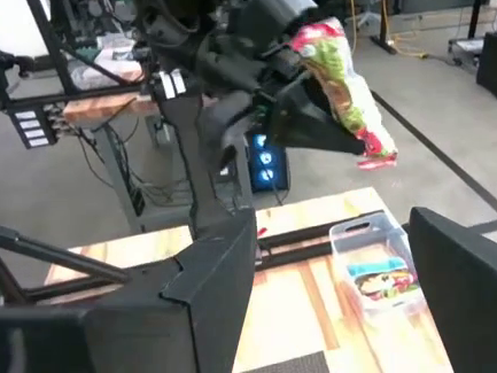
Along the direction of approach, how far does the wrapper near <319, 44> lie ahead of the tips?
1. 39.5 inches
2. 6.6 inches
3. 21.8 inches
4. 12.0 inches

2.

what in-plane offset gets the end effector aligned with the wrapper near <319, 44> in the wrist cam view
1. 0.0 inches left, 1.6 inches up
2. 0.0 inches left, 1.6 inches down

1.

